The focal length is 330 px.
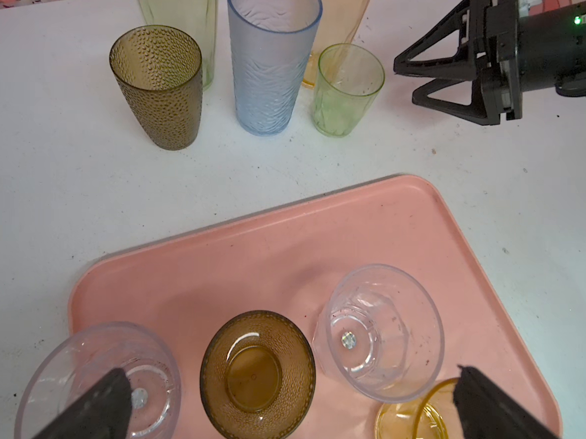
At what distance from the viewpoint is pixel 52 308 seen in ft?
0.94

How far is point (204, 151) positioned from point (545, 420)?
41.2cm

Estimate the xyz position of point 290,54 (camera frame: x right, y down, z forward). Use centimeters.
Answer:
(-0.3, -13.5, 28.3)

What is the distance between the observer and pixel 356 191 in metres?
0.37

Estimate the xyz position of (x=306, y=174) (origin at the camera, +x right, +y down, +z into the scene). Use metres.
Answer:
(0.015, -0.050, 0.381)

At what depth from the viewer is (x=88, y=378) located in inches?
7.99

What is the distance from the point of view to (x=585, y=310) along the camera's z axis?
1.210 ft

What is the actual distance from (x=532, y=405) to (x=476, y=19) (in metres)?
0.33

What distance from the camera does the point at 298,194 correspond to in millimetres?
369

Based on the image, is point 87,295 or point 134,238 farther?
point 134,238

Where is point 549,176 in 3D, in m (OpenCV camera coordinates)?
(0.338, -0.054, 0.439)

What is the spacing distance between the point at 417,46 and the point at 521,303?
27.1cm

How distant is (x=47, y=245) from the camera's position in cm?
30.5

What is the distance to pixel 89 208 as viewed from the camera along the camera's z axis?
325 millimetres

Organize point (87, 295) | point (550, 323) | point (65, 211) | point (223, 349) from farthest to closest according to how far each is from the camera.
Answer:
point (550, 323), point (65, 211), point (87, 295), point (223, 349)

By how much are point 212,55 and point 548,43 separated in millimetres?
313

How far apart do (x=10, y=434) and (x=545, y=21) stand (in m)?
0.50

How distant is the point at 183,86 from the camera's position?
0.916 feet

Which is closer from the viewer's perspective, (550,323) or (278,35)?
(278,35)

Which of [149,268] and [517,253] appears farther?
[517,253]

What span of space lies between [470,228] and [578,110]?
11.96 inches

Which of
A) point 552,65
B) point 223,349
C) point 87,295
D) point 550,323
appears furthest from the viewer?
point 550,323

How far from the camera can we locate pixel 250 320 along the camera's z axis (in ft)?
0.75
